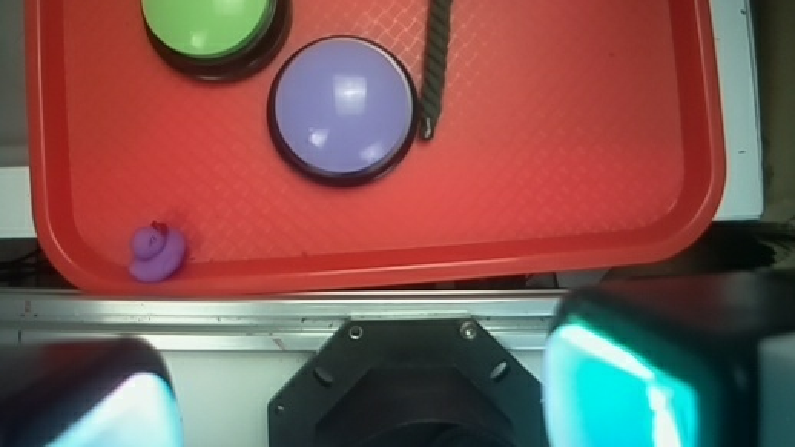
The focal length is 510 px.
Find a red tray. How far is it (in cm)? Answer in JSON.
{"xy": [364, 261], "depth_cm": 30.2}
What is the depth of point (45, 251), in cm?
29.6
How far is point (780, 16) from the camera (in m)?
0.308
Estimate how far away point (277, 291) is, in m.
0.300
